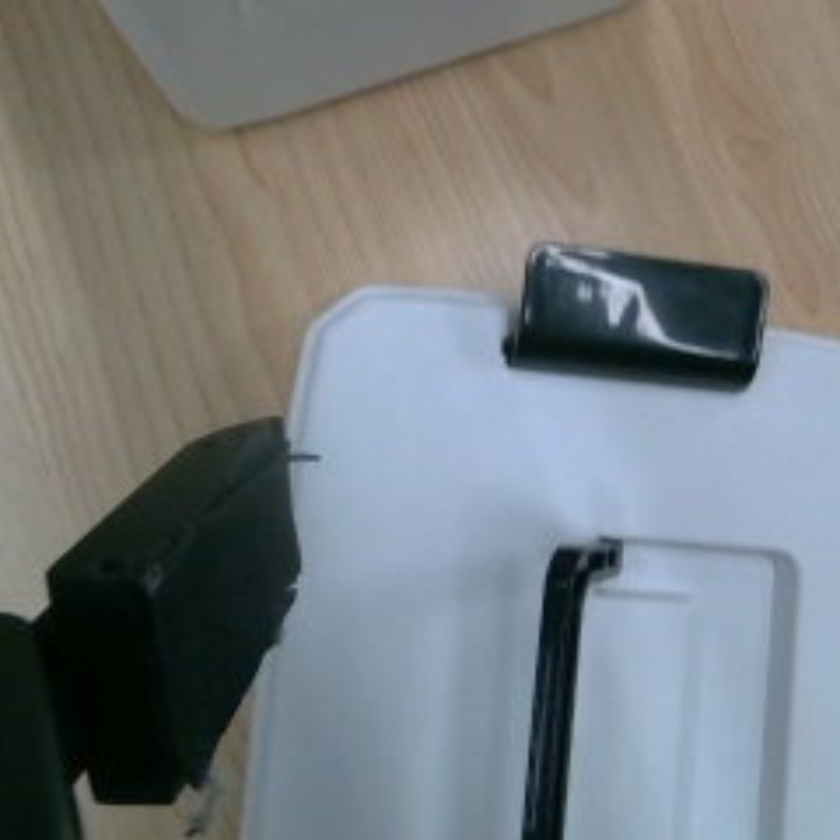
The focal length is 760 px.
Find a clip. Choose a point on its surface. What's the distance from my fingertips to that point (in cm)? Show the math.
Where the fingertips would meet: at (580, 463), depth ≈ 11.2 cm
Clip: at (638, 313), depth ≈ 19.9 cm
Ahead = object depth − fingertip depth = 19.9 − 11.2 = 8.7 cm
Right of the fingertips ≈ 2.2 cm
Down from the fingertips ≈ -3.4 cm
Total distance = √(ahead² + right² + down²) = √(8.7² + 2.2² + (-3.4)²) = 9.6 cm
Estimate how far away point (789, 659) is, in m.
0.215
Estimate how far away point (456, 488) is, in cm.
20.4
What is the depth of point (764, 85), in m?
0.255
